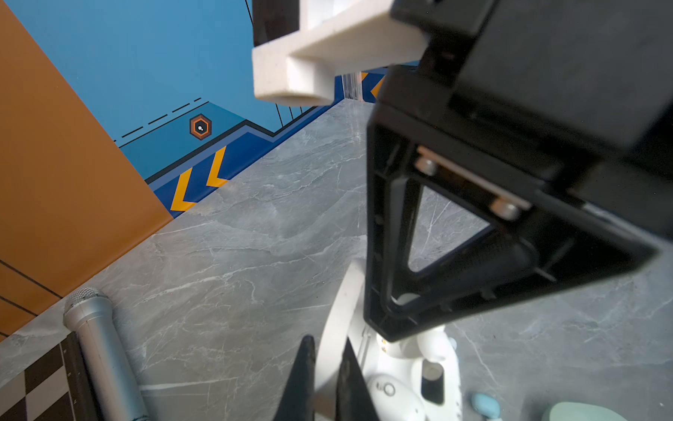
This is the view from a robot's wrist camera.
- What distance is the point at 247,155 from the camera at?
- around 0.590 m
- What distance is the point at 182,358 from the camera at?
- around 0.299 m
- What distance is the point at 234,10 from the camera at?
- around 0.462 m
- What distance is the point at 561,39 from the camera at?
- around 0.038 m
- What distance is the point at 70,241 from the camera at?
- around 0.389 m
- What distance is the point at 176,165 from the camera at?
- around 0.477 m
